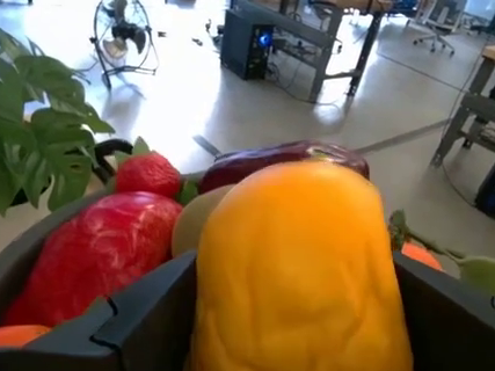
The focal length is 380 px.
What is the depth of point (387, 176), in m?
2.58
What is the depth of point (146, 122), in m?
2.53
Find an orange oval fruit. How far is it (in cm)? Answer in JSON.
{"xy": [292, 255], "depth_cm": 7.8}
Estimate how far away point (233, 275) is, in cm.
8.0
